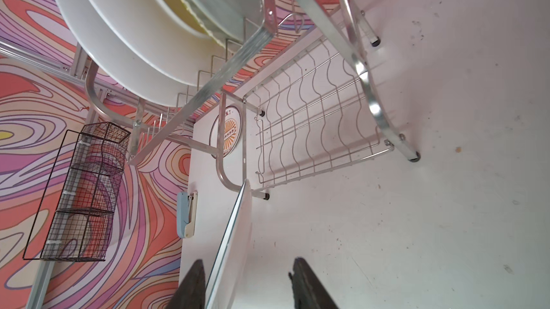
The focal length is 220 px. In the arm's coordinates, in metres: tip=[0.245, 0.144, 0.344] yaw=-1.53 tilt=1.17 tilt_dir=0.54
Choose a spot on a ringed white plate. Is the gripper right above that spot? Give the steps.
Ringed white plate: pixel (104, 47)
Where the gripper would land: (427, 266)
Error right in the image: about -0.110 m
Error up in the image: about 0.172 m
Image right, in the arm's axes = (cos(yaw), sin(yaw)) = (cos(-1.53), sin(-1.53)) = (0.041, -0.999)
Image up, in the arm's axes = (-sin(yaw), cos(yaw)) = (0.999, 0.041)
Move = error right * image right + error up * image up = -0.110 * (0.041, -0.999) + 0.172 * (0.999, 0.041) = (0.167, 0.117) m
Goal = tip + move = (0.245, 0.144) + (0.167, 0.117) = (0.412, 0.261) m
Distance to move = sqrt(0.167^2 + 0.117^2) = 0.204 m
Lined up (within 0.02 m)? 0.204 >= 0.02, so no
